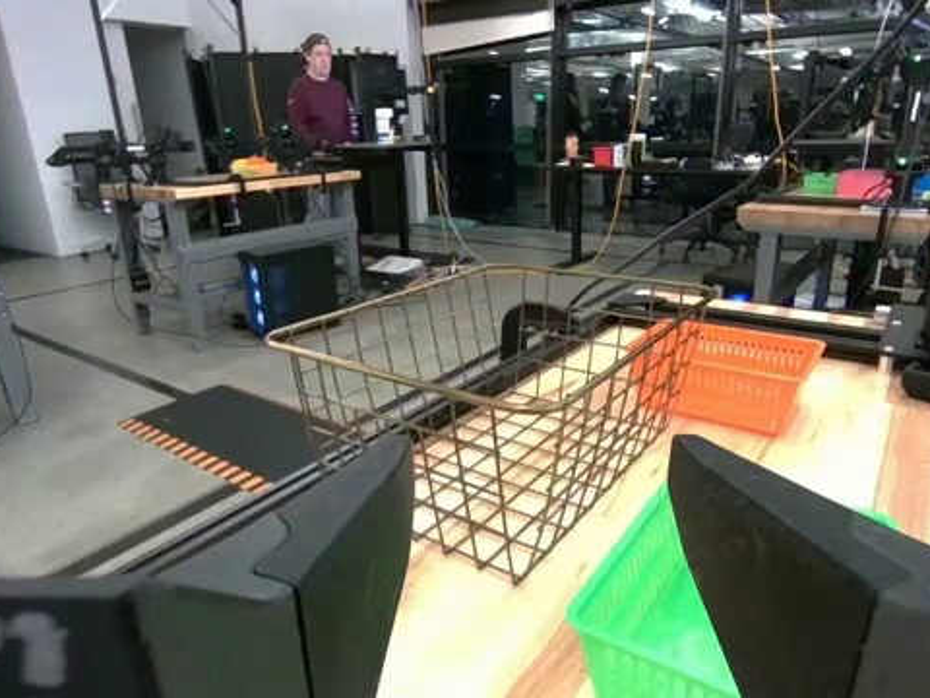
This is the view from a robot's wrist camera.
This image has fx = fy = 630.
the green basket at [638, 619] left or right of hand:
Right
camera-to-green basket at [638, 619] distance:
31.3 centimetres
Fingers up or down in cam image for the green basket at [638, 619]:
Down
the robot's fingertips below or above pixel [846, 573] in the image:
Above
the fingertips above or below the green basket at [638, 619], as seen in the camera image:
Above
